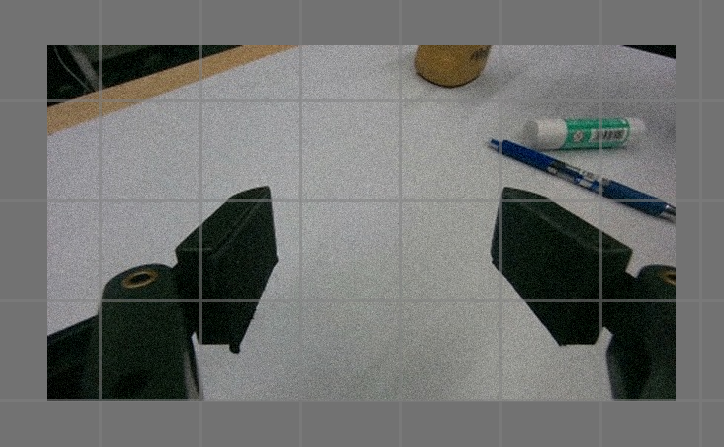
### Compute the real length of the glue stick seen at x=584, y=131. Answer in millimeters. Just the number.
100

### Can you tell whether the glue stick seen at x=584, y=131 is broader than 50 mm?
No.

